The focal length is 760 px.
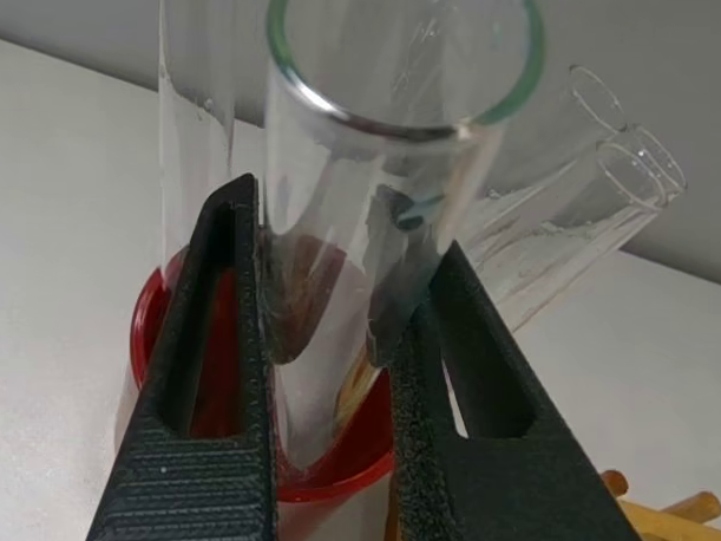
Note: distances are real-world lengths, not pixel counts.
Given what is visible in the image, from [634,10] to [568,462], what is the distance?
28.4 centimetres

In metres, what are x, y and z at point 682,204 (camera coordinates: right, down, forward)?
(0.158, -0.033, 0.402)

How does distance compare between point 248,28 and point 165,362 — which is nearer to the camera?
point 165,362

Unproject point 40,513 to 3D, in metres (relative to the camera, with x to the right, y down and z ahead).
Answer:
(-0.108, 0.082, 0.249)

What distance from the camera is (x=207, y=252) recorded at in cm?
11.0

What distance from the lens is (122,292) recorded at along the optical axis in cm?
31.0

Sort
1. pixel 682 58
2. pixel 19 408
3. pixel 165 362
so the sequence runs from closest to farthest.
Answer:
pixel 165 362 → pixel 19 408 → pixel 682 58

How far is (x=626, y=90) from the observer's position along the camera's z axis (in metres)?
0.352

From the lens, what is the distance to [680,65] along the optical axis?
340 mm

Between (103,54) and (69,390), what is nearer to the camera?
(69,390)

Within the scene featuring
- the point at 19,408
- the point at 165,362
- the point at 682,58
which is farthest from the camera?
the point at 682,58

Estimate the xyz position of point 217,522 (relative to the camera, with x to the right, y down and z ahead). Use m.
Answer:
(-0.014, 0.024, 0.073)

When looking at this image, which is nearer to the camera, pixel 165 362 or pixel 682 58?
pixel 165 362

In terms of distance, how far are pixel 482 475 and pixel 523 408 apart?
0.013m

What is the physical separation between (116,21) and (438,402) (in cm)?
31.6

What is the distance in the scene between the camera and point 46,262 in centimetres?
30.3

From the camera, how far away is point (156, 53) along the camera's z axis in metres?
0.360

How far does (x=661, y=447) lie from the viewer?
1.174 ft

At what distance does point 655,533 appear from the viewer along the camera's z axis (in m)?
0.220

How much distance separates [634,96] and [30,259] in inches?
10.72

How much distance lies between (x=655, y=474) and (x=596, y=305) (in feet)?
0.277

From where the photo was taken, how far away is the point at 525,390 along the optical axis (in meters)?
0.090

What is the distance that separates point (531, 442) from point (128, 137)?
1.021 feet
